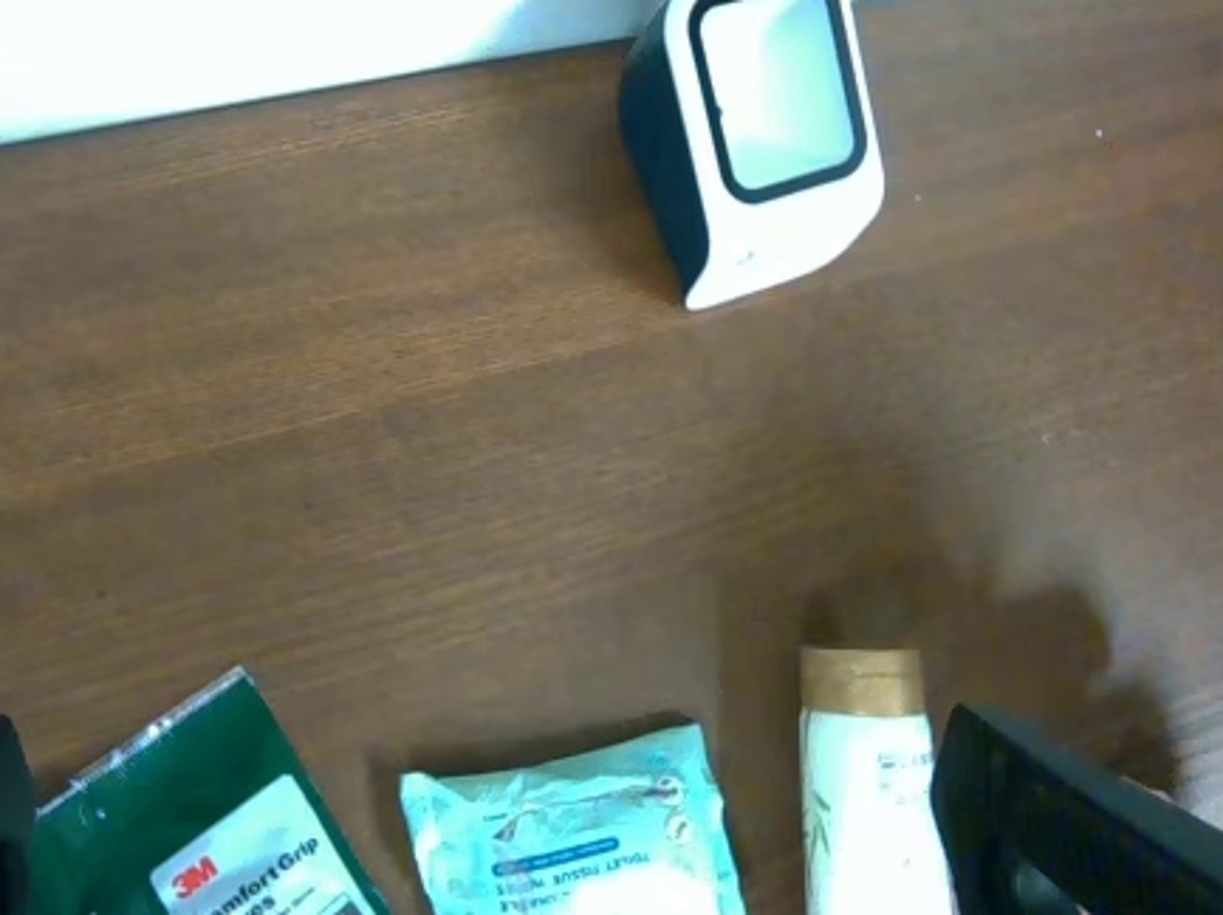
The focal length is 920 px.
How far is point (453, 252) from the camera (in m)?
0.41
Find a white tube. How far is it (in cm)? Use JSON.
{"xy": [877, 876], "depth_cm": 35.5}
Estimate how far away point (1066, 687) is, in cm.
42.9
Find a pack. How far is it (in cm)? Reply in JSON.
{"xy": [571, 848], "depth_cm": 34.0}
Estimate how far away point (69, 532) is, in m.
0.36
